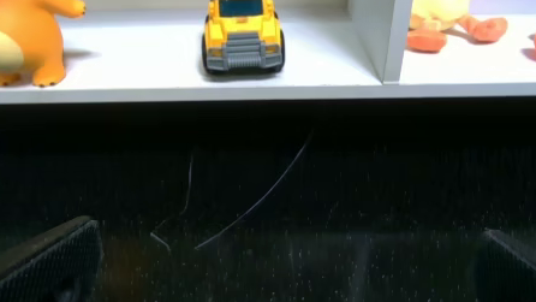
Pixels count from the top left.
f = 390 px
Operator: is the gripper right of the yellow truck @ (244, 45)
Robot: Yes.
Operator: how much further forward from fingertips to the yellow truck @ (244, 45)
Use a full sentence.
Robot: The along-axis distance from the fingertips to the yellow truck @ (244, 45) works out to 8.2 inches.
